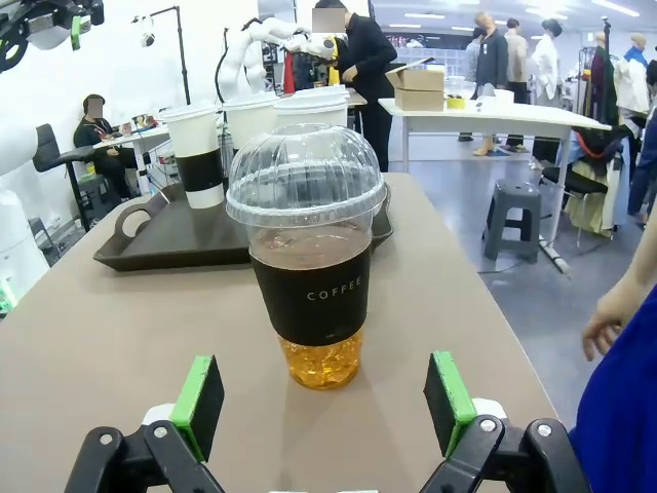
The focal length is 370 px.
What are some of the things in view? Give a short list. Cups, tray, tables, stool, cardboard box, mannequins, robot arm, people
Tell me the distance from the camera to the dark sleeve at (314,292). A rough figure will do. About 0.2m
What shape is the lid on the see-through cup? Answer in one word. Dome
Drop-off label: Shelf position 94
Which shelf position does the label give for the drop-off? The label gives shelf position 94.
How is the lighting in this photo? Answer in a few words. Bright indoor lighting
